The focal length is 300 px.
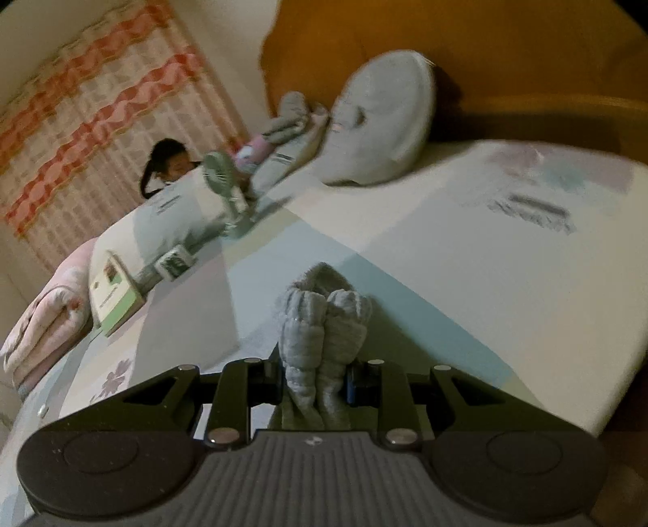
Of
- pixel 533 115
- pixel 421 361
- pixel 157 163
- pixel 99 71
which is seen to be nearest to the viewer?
pixel 421 361

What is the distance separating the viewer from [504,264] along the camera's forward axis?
210 mm

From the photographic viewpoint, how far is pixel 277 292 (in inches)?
15.09

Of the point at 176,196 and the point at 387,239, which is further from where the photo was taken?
the point at 176,196

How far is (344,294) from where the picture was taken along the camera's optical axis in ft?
0.39

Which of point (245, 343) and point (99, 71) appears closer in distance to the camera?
point (245, 343)

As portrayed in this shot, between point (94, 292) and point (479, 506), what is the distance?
3.517ft

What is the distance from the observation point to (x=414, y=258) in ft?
0.94

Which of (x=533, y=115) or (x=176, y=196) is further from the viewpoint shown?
(x=176, y=196)

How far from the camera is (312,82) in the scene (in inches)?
35.68

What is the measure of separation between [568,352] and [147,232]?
95.8cm

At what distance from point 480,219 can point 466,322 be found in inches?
5.23

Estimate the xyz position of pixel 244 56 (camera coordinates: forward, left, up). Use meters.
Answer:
(1.722, 0.527, 1.624)

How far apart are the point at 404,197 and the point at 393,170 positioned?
3.05 inches

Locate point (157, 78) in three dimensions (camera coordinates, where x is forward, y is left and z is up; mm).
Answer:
(1844, 1323, 1674)

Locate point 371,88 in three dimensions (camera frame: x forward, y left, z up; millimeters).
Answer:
(478, -106, 357)

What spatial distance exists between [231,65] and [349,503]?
2.85 meters

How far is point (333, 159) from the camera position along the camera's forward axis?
1.861ft

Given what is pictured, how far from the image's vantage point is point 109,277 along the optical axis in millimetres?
784

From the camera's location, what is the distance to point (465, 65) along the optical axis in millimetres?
351

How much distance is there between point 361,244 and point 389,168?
0.17 m

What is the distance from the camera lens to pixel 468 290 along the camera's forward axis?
0.22 metres

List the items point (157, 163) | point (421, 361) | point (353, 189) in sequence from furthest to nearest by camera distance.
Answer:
point (157, 163) → point (353, 189) → point (421, 361)
